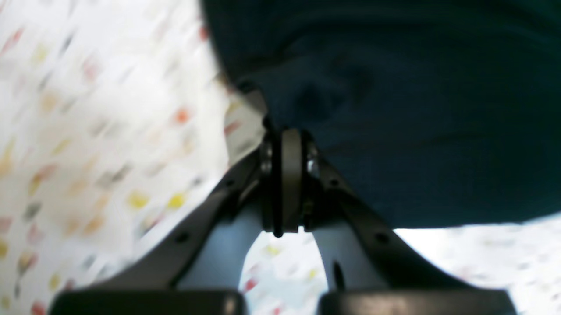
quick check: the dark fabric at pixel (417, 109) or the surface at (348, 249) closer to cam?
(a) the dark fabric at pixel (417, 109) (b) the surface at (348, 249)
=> (b)
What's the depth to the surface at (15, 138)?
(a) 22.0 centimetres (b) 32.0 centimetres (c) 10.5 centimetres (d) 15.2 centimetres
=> (d)
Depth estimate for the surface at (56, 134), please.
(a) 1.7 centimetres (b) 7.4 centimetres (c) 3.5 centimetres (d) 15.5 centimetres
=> (d)
